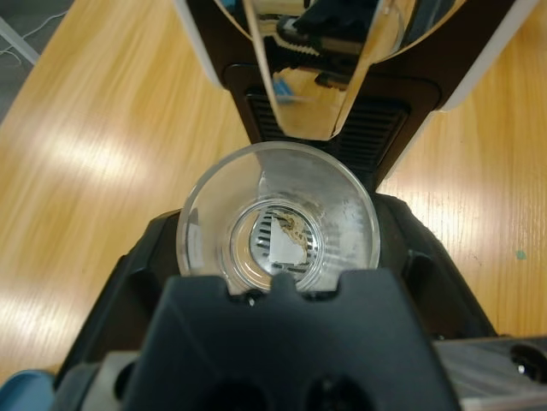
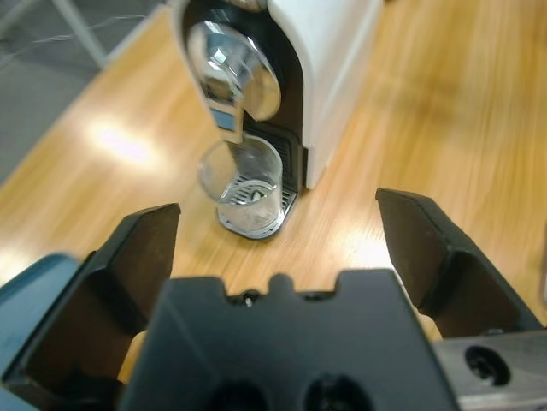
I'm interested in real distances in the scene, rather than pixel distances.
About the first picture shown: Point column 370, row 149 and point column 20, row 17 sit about 246.8 cm from each other.
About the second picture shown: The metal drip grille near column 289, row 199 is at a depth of 29.6 cm.
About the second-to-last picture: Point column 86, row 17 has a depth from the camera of 31.0 cm.
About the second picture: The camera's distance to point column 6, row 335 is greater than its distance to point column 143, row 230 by 19.0 cm.
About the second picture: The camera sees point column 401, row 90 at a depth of 37.6 cm.
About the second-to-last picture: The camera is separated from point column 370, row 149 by 12.8 cm.
